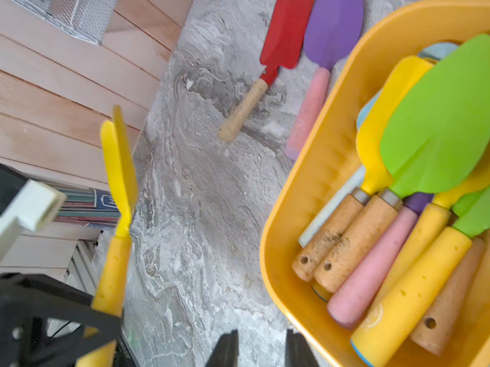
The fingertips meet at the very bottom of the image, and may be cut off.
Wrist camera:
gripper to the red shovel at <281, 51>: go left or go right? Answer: Right
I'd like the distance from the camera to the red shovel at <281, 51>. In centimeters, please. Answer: Around 36.6 centimetres
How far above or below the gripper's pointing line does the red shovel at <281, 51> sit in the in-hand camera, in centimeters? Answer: Up by 7.4 centimetres
